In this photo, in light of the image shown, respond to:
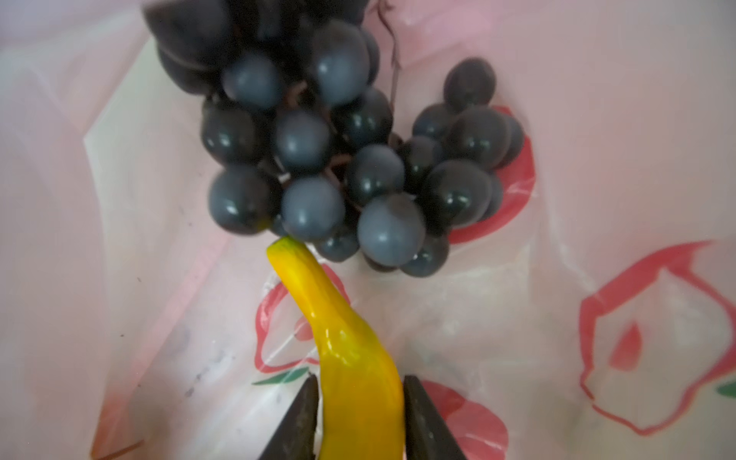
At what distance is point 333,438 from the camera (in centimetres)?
7.6

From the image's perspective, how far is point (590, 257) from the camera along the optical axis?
0.096 metres

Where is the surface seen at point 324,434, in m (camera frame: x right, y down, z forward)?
(-0.011, 0.054, 0.077)

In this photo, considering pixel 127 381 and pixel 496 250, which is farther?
pixel 127 381

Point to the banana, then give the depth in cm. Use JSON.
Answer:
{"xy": [354, 365], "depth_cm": 7.9}

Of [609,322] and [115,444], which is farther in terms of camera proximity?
[115,444]

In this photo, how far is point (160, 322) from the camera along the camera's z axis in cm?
12.9

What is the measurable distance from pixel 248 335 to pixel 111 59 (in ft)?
0.511

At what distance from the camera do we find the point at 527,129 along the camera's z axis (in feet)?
0.329

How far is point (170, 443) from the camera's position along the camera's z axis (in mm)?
126

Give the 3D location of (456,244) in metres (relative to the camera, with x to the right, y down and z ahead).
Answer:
(0.039, 0.002, 0.104)

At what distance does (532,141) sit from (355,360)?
100 millimetres

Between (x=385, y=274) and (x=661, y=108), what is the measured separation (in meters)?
0.115

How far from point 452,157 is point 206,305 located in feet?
0.409

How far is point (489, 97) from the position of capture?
3.71 inches

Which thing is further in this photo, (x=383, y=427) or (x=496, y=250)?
(x=496, y=250)

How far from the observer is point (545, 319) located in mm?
99

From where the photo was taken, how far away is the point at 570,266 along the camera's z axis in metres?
0.097
